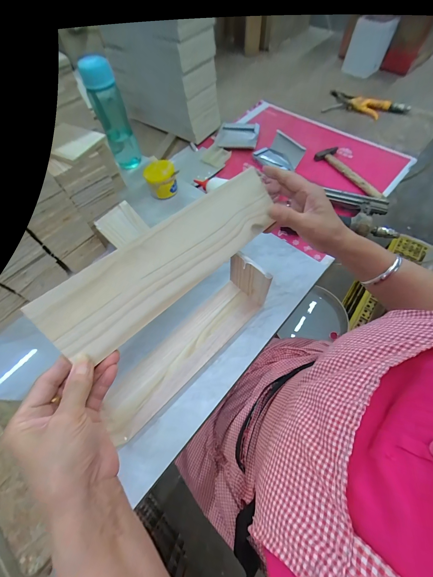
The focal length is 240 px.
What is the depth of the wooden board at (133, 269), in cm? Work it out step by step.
Edges: (45, 337), (271, 198)
True span ≈ 33.3 cm
Span in the image = √((271 - 45)² + (337 - 198)²) = 265 px
Distance from the camera = focal length × true span / span in the image = 240 × 33.3 / 265 = 30.2 cm
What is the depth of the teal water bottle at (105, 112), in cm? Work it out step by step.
Edges: (89, 54), (133, 169)
True span ≈ 31.9 cm
Span in the image = √((133 - 89)² + (169 - 54)²) = 123 px
Distance from the camera = focal length × true span / span in the image = 240 × 31.9 / 123 = 62.2 cm
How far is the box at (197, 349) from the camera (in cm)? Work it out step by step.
Edges: (260, 269), (109, 433)
True span ≈ 37.6 cm
Span in the image = √((260 - 109)² + (433 - 269)²) = 223 px
Distance from the camera = focal length × true span / span in the image = 240 × 37.6 / 223 = 40.5 cm
